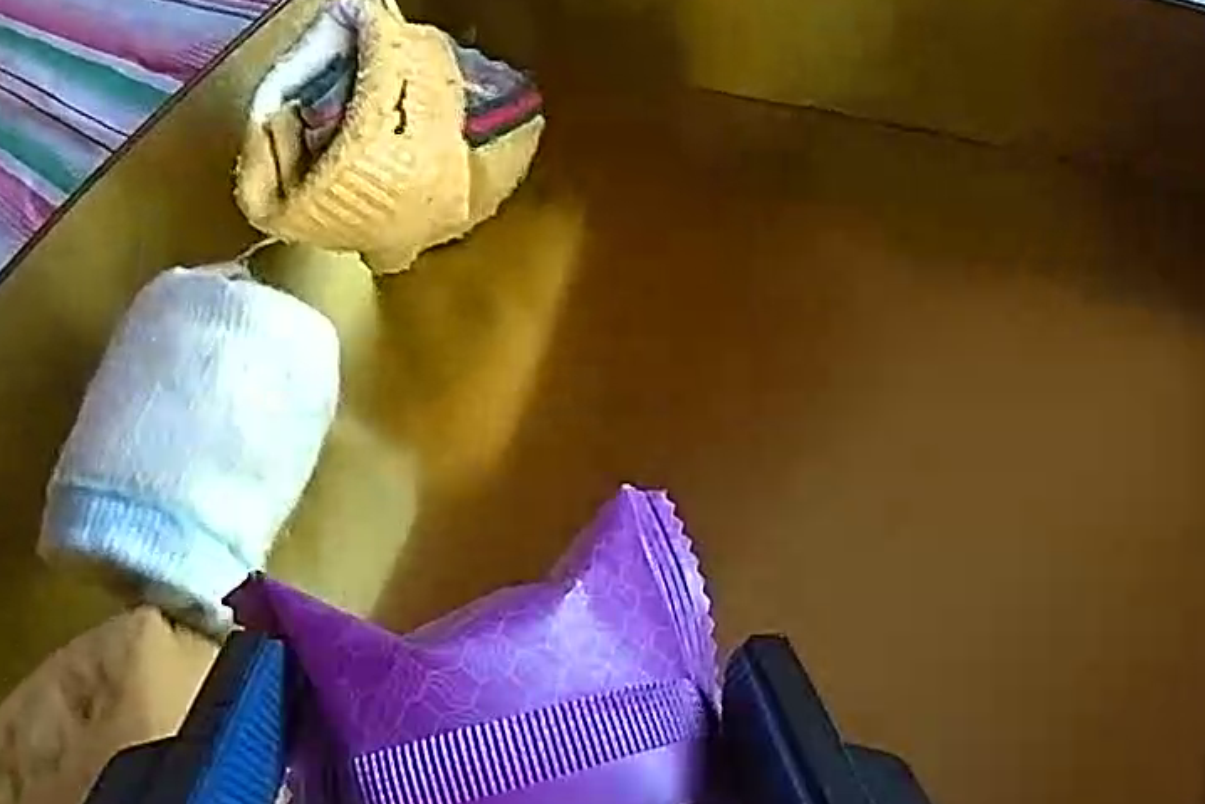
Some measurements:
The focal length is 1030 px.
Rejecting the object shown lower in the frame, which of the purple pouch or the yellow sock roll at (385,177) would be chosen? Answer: the yellow sock roll
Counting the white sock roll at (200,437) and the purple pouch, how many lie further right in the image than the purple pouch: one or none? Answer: none
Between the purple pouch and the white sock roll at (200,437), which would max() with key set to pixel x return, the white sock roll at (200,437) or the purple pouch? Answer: the purple pouch
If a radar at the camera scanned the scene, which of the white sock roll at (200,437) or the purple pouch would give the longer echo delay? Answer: the white sock roll
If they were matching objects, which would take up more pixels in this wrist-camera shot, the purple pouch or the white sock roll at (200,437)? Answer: the purple pouch
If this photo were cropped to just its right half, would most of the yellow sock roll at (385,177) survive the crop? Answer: no
